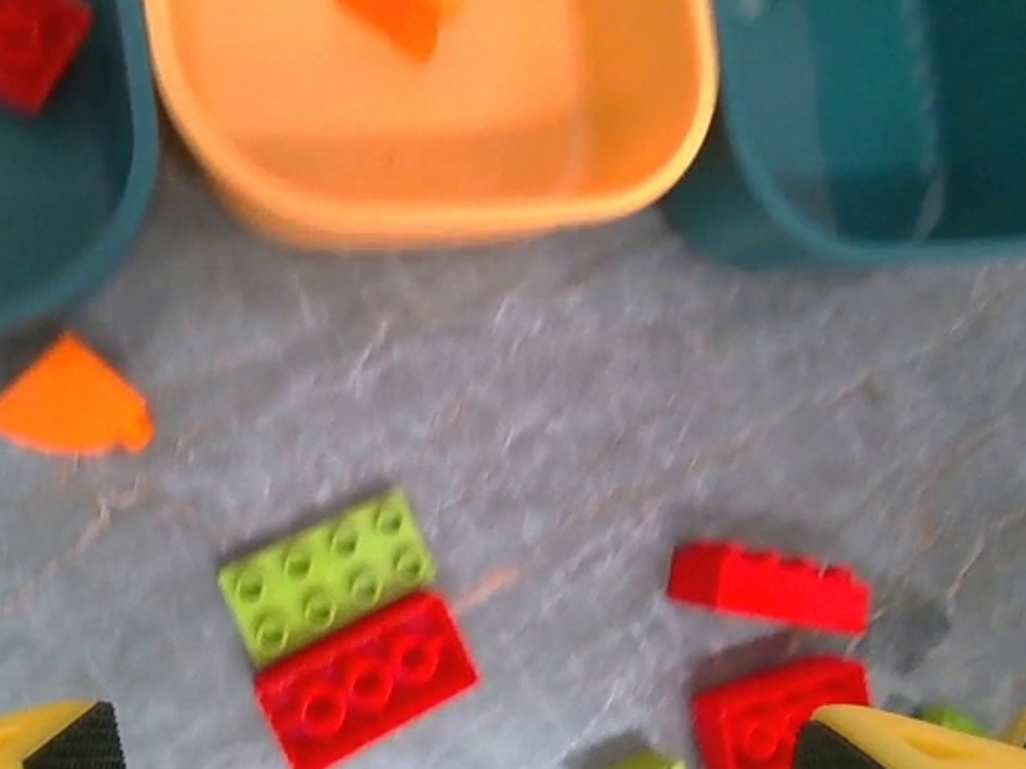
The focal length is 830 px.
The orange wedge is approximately 3.0 centimetres in width.
